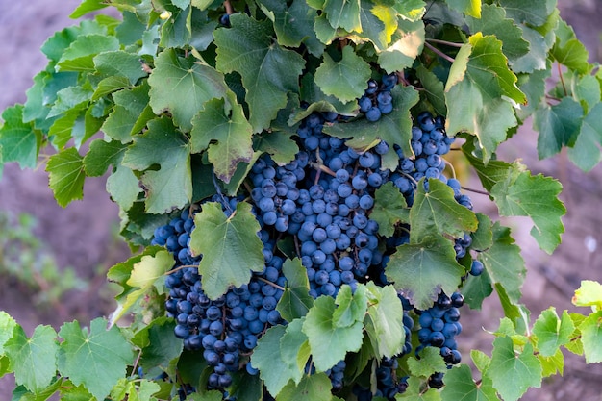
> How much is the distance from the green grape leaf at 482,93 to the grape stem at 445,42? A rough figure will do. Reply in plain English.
That's roughly 6cm.
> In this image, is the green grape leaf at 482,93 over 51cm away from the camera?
yep
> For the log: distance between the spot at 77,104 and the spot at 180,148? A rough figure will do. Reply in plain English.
About 19cm.
